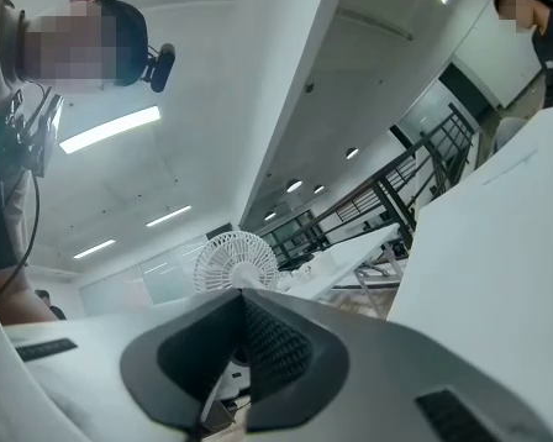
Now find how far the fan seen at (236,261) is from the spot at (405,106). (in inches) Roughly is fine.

~326 in

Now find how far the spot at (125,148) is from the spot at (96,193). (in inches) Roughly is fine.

~56 in

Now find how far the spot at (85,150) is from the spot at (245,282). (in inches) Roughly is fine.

~140 in

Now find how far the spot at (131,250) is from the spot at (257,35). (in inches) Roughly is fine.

~228 in

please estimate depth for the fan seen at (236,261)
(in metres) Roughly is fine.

~0.29 m

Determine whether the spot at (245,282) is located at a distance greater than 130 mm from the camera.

yes

